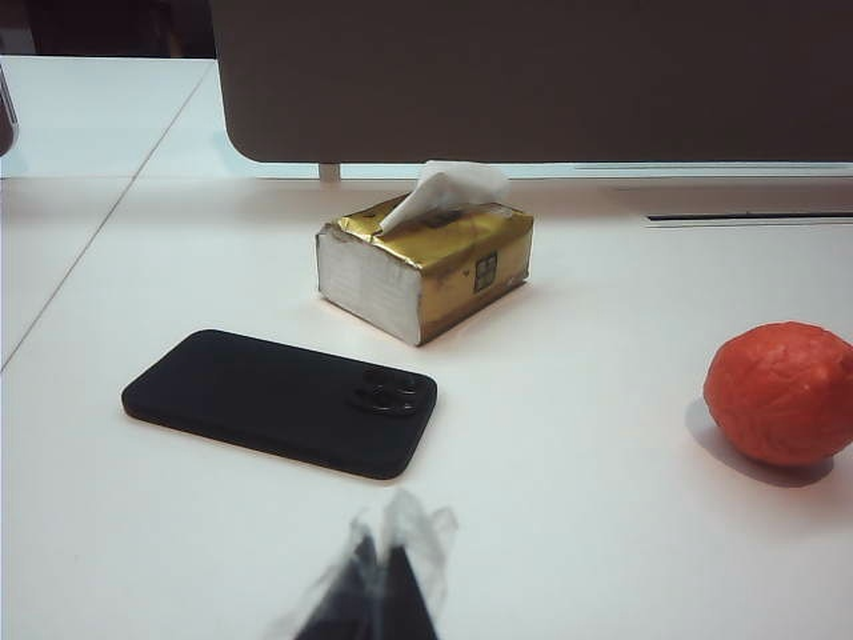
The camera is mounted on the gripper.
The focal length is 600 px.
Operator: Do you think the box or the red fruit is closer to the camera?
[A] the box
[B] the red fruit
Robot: B
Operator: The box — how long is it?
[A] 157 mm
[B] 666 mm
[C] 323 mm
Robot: A
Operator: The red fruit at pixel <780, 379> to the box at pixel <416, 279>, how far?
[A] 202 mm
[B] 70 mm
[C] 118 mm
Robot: A
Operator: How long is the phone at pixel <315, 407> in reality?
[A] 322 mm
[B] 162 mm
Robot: B
